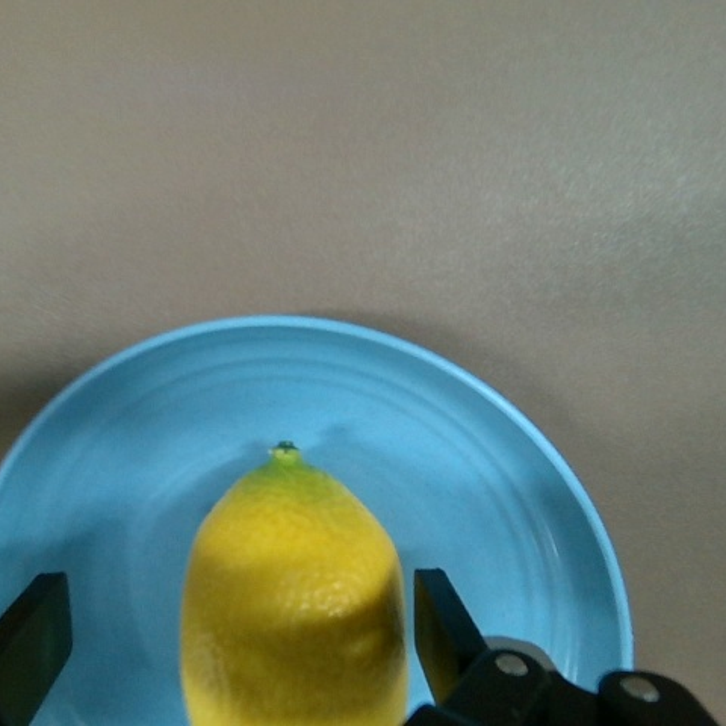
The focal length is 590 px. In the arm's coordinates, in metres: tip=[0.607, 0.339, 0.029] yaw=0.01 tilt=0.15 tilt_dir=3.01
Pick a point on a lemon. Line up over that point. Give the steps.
Lemon: at (294, 583)
Where the gripper would land: (243, 578)
Gap right in the image ≈ 0.017 m
Gap up in the image ≈ 0.012 m
Image right, in the arm's axes = (cos(yaw), sin(yaw)) = (cos(0.01), sin(0.01)) = (1.000, 0.010)
Image up, in the arm's axes = (-sin(yaw), cos(yaw)) = (-0.010, 1.000)
Move = gap right × image right + gap up × image up = 0.017 × (1.000, 0.010) + 0.012 × (-0.010, 1.000) = (0.017, 0.012) m
New position = tip + move = (0.607, 0.339) + (0.017, 0.012) = (0.624, 0.351) m
Distance to move = √(0.017² + 0.012²) = 0.021 m
Lined up already (within 0.02 m)? 0.021 ≥ 0.02, so no
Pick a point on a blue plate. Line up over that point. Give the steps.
Blue plate: at (102, 492)
Where the gripper would land: (243, 578)
Gap right in the image ≈ -0.051 m
Gap up in the image ≈ 0.017 m
Image right, in the arm's axes = (cos(yaw), sin(yaw)) = (cos(0.01), sin(0.01)) = (1.000, 0.010)
Image up, in the arm's axes = (-sin(yaw), cos(yaw)) = (-0.010, 1.000)
Move = gap right × image right + gap up × image up = -0.051 × (1.000, 0.010) + 0.017 × (-0.010, 1.000) = (-0.051, 0.016) m
New position = tip + move = (0.607, 0.339) + (-0.051, 0.016) = (0.556, 0.355) m
Distance to move = √((-0.051)² + 0.016²) = 0.053 m
Lined up already (within 0.02 m)? 0.053 ≥ 0.02, so no
